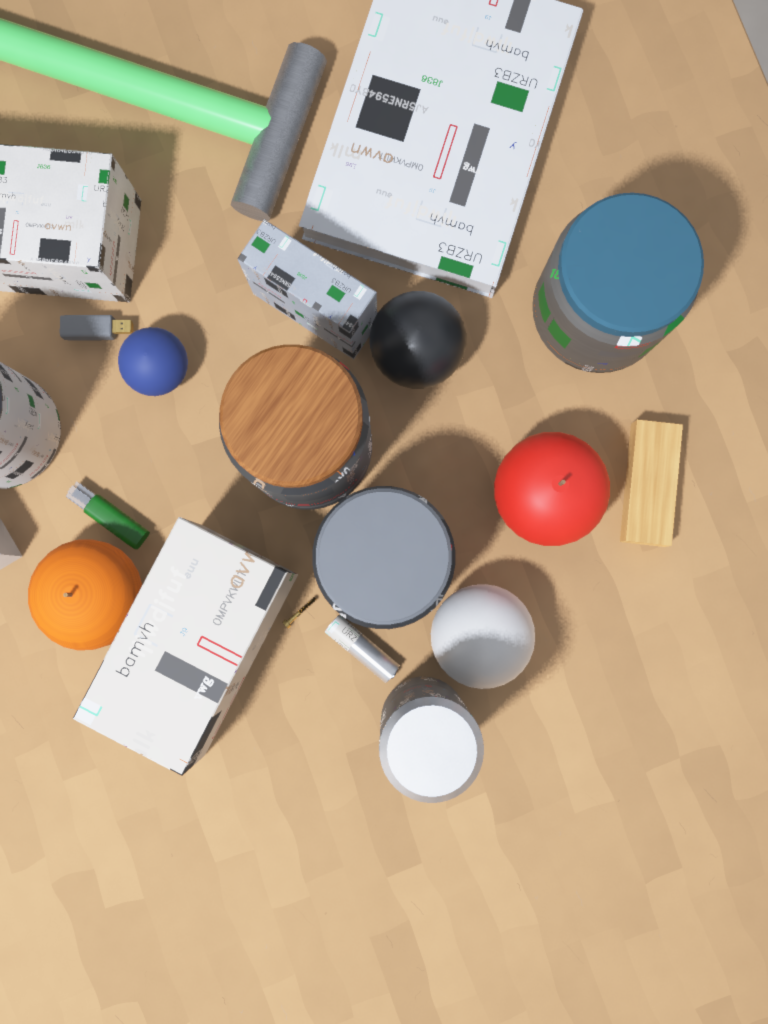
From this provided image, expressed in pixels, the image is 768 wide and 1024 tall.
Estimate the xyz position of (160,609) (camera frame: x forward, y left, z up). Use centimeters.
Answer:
(59.2, 12.6, -5.5)

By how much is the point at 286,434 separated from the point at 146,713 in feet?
0.59

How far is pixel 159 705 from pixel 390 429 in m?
0.22

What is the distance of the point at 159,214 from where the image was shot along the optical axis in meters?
0.69

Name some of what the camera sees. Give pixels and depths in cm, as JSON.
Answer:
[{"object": "jar", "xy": [383, 557], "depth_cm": 57.2}]

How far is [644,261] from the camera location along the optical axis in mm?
579

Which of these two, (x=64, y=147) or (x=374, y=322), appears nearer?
(x=374, y=322)

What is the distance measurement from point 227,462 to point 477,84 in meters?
0.29

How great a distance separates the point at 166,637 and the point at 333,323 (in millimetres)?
204

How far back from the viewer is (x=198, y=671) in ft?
1.94

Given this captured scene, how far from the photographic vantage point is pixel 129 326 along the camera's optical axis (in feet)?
2.19

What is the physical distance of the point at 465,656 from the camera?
605 millimetres

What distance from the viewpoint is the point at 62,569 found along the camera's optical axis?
0.61 meters

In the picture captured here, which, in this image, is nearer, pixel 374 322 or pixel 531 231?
pixel 374 322

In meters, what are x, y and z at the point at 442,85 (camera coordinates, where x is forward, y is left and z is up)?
(0.664, -0.037, 0.270)

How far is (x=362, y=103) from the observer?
26.10 inches

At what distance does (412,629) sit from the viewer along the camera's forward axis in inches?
26.14
